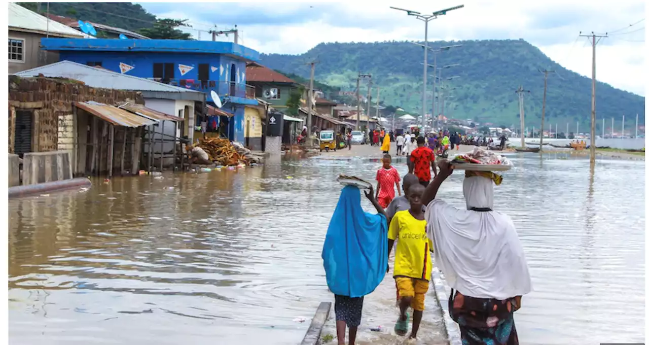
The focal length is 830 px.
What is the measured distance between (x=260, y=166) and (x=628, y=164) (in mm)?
20794

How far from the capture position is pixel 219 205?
1722cm

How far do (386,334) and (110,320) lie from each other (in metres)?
2.49

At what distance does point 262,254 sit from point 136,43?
110ft

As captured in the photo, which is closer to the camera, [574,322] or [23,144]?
[574,322]

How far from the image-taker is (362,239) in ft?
20.7

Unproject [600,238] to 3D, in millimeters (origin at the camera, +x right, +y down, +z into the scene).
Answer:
(4444, 1065, 13328)

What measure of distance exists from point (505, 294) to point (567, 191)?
18661mm

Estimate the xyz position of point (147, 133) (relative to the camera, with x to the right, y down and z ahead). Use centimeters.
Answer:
(-625, -137, 2922)

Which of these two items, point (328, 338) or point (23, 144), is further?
point (23, 144)

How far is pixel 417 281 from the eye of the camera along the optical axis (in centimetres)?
682

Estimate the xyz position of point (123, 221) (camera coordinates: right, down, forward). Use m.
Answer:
(-3.47, 0.84, 14.29)

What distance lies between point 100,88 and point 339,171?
1002 centimetres

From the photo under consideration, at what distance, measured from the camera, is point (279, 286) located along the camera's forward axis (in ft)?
30.0

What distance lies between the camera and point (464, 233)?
5133mm

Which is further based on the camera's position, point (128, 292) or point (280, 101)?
point (280, 101)

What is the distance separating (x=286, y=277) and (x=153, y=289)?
1.61m

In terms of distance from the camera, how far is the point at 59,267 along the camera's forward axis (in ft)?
32.4

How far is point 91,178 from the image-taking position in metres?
23.2

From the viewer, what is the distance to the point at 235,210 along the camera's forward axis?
1650 cm

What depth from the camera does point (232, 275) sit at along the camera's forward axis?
9609 mm

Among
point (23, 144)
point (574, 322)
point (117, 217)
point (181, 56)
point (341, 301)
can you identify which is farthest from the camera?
point (181, 56)

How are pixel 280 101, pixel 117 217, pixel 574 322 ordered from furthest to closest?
pixel 280 101 > pixel 117 217 > pixel 574 322
